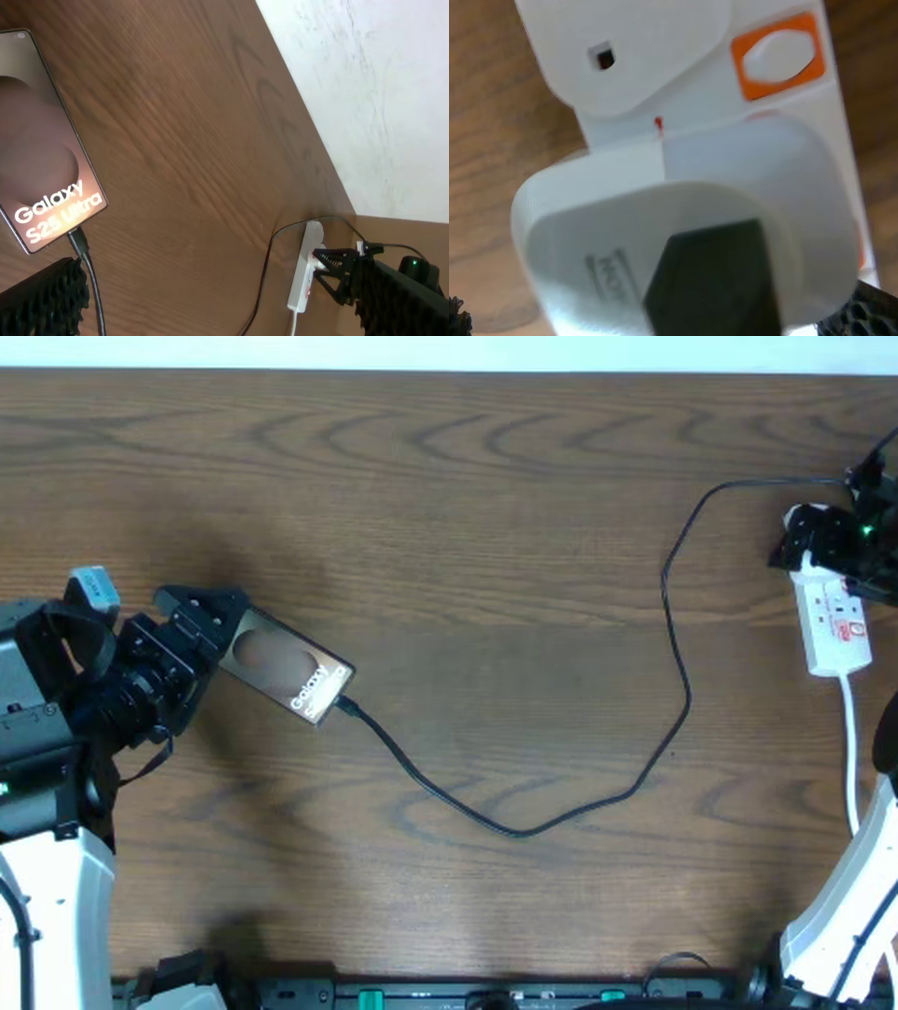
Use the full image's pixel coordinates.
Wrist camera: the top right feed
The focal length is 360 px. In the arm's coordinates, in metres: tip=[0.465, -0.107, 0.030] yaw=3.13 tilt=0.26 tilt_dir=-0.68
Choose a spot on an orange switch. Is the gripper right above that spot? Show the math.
Orange switch: at (778, 58)
Where the gripper would land: (624, 314)
Gap right in the picture ≈ 0.033 m
Gap up in the picture ≈ 0.065 m
Picture right, in the arm's axes = (cos(yaw), sin(yaw)) = (cos(3.13), sin(3.13)) = (-1.000, 0.012)
Picture up, in the arm's axes = (-sin(yaw), cos(yaw)) = (-0.012, -1.000)
Move = gap right × picture right + gap up × picture up = 0.033 × (-1.000, 0.012) + 0.065 × (-0.012, -1.000) = (-0.034, -0.065) m
Goal = tip + move = (0.465, -0.107) + (-0.034, -0.065) = (0.431, -0.172) m
Length of the move = √((-0.034)² + (-0.065)²) = 0.073 m
Lined up (within 0.02 m)? 0.073 ≥ 0.02, so no
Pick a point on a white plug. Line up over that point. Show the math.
White plug: at (596, 260)
Where the gripper would land: (624, 314)
Gap right in the picture ≈ -0.002 m
Gap up in the picture ≈ 0.025 m
Picture right, in the arm's axes = (cos(yaw), sin(yaw)) = (cos(3.13), sin(3.13)) = (-1.000, 0.012)
Picture up, in the arm's axes = (-sin(yaw), cos(yaw)) = (-0.012, -1.000)
Move = gap right × picture right + gap up × picture up = -0.002 × (-1.000, 0.012) + 0.025 × (-0.012, -1.000) = (0.002, -0.025) m
Goal = tip + move = (0.465, -0.107) + (0.002, -0.025) = (0.467, -0.132) m
Length of the move = √(0.002² + (-0.025)²) = 0.025 m
Lined up to begin with (within 0.02 m)? 0.025 ≥ 0.02, so no
